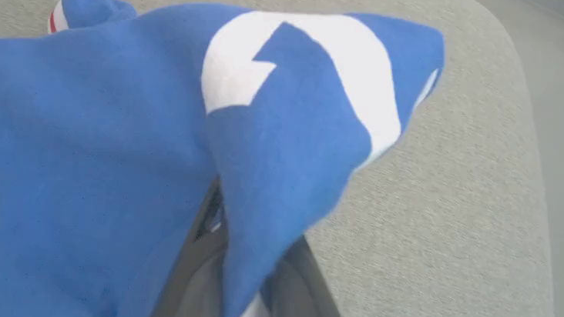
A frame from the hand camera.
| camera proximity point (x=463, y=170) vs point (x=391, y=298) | point (x=391, y=298) |
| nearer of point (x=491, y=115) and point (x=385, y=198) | point (x=385, y=198) |
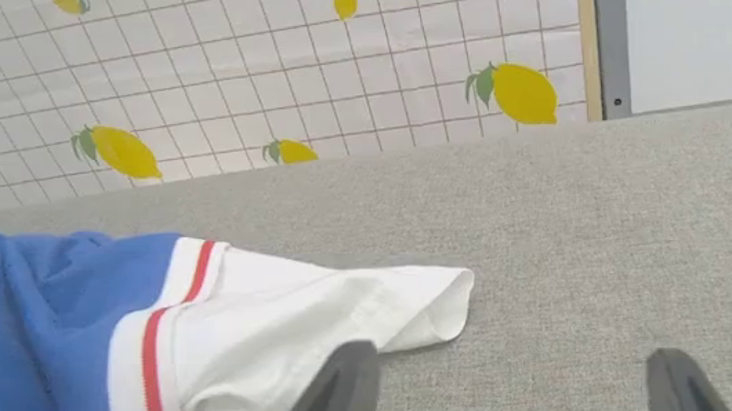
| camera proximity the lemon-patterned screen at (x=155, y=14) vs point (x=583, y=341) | point (x=583, y=341) |
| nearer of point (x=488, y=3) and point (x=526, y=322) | point (x=526, y=322) |
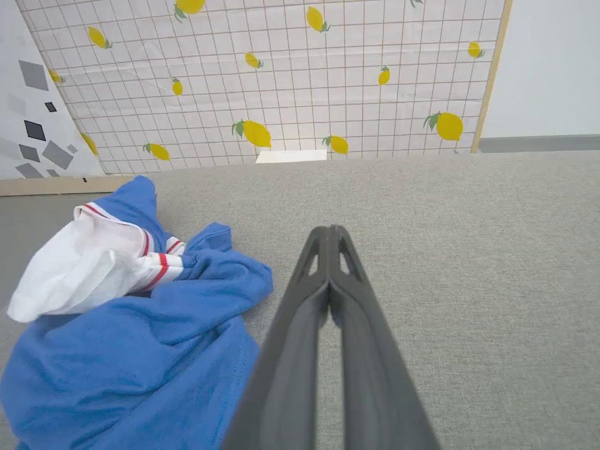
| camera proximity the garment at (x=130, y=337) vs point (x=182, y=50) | the garment at (x=130, y=337) |
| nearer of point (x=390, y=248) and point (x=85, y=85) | point (x=390, y=248) |
